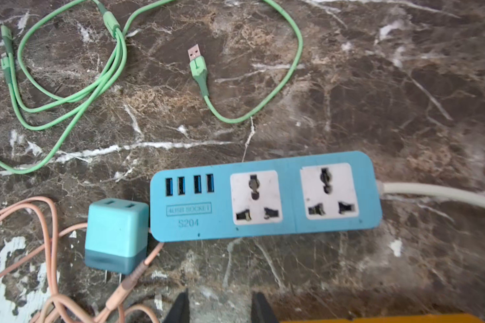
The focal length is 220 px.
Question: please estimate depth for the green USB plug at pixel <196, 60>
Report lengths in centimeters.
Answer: Roughly 20.6 centimeters.

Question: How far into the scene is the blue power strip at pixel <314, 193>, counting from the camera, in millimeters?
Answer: I'd estimate 151 millimeters.

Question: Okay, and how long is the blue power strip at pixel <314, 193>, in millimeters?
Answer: My estimate is 159 millimeters.

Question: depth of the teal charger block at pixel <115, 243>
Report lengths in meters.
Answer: It's roughly 0.163 meters from the lens.

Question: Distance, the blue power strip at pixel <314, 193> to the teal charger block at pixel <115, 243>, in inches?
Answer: ~5.8 inches

